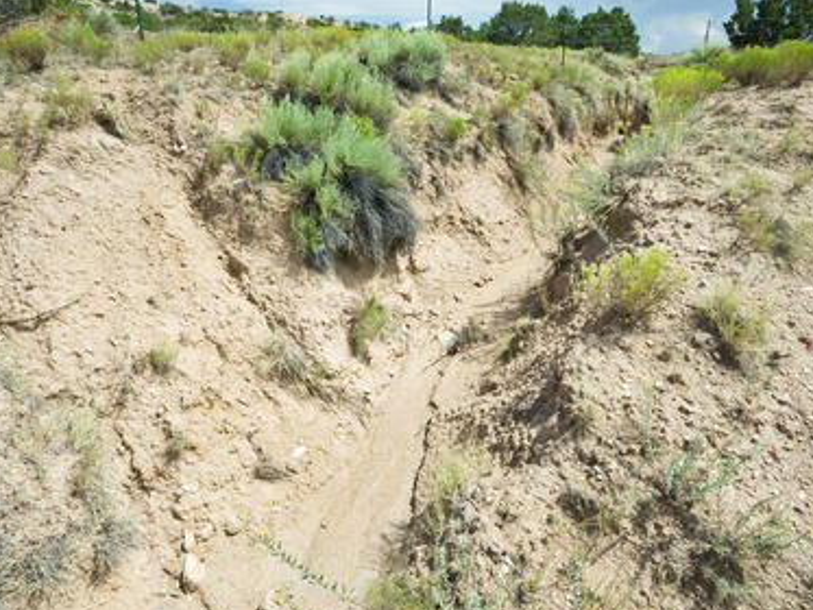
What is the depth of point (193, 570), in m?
3.268
